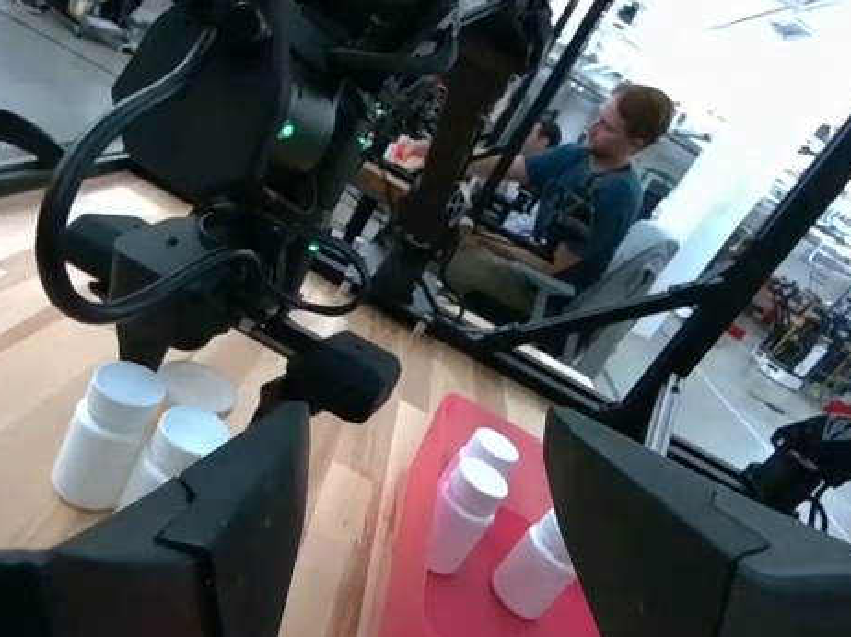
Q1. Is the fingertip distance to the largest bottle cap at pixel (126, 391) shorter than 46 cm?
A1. Yep

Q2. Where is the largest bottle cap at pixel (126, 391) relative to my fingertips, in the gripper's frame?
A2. 13.5 cm to the left, 6.9 cm down and 16.5 cm forward

